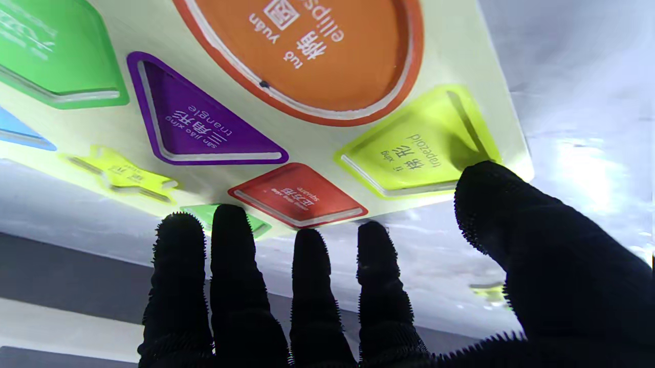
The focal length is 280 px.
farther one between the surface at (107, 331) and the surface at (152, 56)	the surface at (107, 331)
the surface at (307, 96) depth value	0.075m
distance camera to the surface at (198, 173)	0.115m
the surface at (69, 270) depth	0.301m
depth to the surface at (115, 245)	0.271m
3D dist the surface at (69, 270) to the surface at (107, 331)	0.080m
